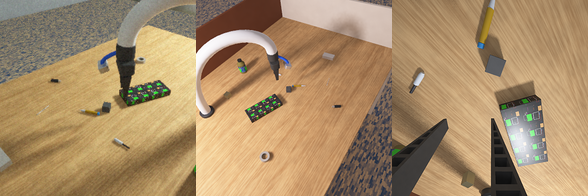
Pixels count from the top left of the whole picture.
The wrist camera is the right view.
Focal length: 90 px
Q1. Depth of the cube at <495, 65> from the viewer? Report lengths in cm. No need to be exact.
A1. 17 cm

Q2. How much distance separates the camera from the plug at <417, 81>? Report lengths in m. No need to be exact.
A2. 0.20 m

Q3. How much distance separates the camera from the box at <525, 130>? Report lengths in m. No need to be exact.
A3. 0.23 m

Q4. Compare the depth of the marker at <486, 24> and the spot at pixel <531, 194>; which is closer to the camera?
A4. the marker at <486, 24>

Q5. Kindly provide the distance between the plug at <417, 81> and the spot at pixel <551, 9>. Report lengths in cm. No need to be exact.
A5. 30 cm

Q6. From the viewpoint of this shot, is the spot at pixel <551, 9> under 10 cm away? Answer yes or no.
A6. no

